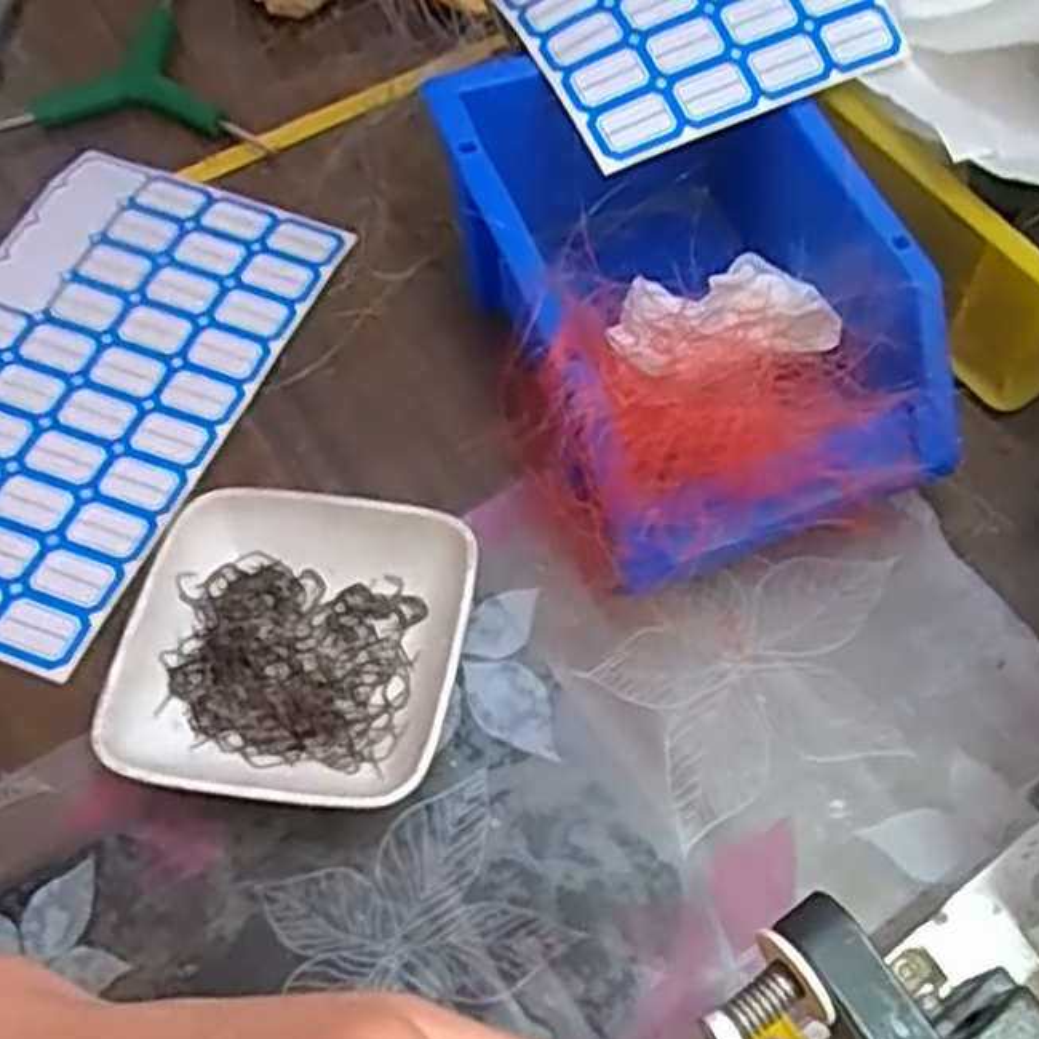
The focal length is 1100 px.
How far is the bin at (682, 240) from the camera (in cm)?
37.5
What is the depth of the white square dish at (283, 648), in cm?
33.9
